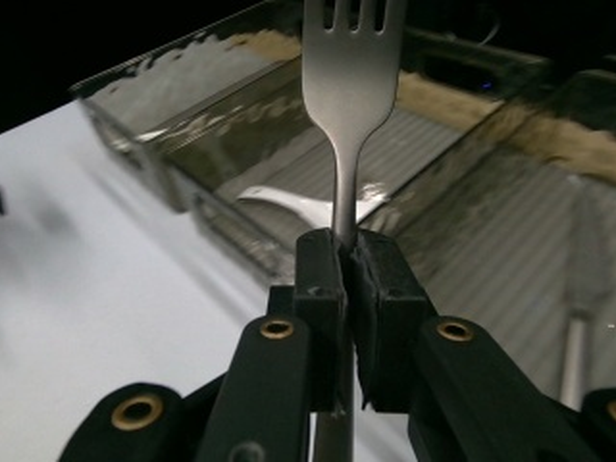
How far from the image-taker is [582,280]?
26.6 centimetres

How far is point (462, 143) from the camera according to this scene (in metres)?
0.257

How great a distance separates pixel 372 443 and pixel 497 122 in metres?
0.211

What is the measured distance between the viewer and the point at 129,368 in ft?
0.873

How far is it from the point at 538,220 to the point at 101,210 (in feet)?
1.192

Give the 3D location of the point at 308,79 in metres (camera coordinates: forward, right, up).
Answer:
(0.092, 0.000, 0.033)

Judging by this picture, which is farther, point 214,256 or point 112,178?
point 112,178

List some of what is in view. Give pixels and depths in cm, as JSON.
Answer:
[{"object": "silver metal fork", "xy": [353, 87], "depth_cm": 9.2}]

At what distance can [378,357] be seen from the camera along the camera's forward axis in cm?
7.3

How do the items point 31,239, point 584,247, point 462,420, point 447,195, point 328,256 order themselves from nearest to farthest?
point 462,420, point 328,256, point 447,195, point 584,247, point 31,239

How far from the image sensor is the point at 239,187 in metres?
0.366

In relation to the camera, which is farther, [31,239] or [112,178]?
[112,178]

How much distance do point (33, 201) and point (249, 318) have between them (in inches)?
10.94

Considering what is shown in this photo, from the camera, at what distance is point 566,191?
0.320m

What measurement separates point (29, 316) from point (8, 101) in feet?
1.661

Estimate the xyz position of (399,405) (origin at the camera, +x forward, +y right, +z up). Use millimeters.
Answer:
(74, 16, -31)

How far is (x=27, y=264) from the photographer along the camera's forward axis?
34.5cm

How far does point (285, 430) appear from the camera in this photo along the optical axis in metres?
0.048
